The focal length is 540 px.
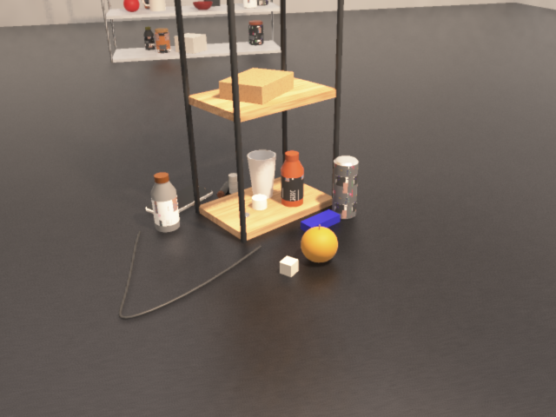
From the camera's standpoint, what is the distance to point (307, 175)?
4.638 feet

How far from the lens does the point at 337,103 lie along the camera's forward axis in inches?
45.04

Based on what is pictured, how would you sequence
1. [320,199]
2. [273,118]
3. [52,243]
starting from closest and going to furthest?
[52,243] → [320,199] → [273,118]

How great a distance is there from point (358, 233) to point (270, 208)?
0.679 feet

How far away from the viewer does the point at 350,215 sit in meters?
1.18

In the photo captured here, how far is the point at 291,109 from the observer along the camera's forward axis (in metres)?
1.94

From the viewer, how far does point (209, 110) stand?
41.66 inches

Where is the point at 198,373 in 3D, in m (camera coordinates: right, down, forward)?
(-0.116, 0.240, 0.779)

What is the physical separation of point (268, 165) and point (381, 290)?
0.41 metres

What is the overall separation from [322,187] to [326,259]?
36.5 centimetres

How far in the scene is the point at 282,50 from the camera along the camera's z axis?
4.028ft

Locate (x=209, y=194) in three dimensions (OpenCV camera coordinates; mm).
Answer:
(-166, -35, 1305)

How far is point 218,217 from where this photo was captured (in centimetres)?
117.4

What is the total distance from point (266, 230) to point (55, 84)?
1658 millimetres

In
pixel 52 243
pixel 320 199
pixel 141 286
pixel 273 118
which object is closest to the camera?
pixel 141 286

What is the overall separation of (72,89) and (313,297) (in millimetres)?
1772

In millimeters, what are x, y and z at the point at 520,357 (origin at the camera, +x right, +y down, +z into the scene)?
(360, 221, 795)

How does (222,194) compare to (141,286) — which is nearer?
(141,286)

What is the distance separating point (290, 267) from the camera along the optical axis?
0.98m

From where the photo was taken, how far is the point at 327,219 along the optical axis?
45.43 inches

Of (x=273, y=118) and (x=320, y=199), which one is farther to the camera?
(x=273, y=118)

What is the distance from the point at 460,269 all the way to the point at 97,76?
2.04 m
